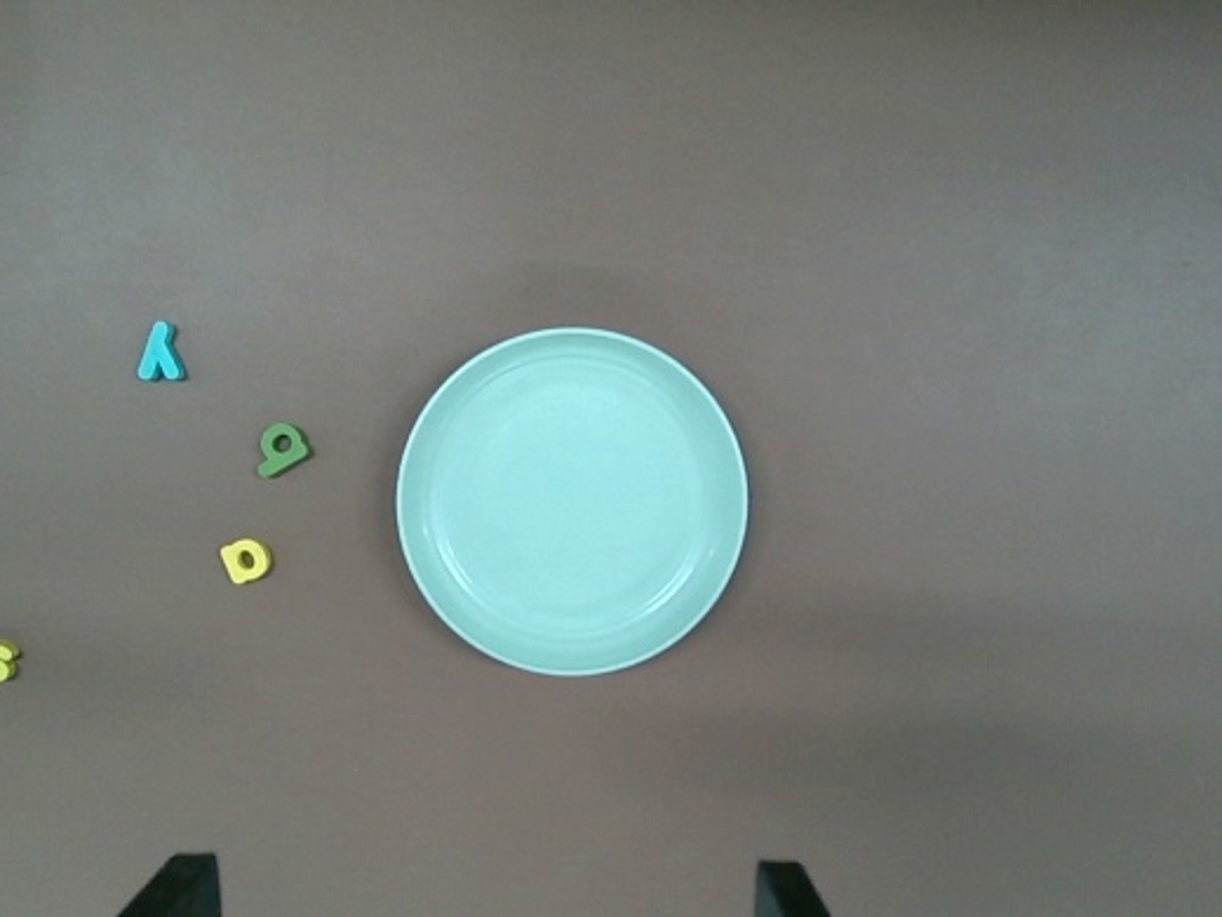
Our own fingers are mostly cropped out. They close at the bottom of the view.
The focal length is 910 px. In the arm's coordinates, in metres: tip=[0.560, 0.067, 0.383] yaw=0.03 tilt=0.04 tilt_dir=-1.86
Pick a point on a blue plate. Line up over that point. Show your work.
Blue plate: pixel (574, 485)
Where the gripper would land: (538, 552)
Error right in the image ≈ 0.021 m
Error up in the image ≈ 0.039 m
Image right, in the arm's axes = (cos(yaw), sin(yaw)) = (cos(0.03), sin(0.03)) = (1.000, 0.030)
Image up, in the arm's axes = (-sin(yaw), cos(yaw)) = (-0.030, 1.000)
Move = error right · image right + error up · image up = 0.021 · (1.000, 0.030) + 0.039 · (-0.030, 1.000) = (0.020, 0.040) m
Goal = tip + move = (0.560, 0.067) + (0.020, 0.040) = (0.580, 0.107) m
Length of the move = √(0.020² + 0.040²) = 0.045 m
Lined up already (within 0.02 m)? 0.045 ≥ 0.02, so no
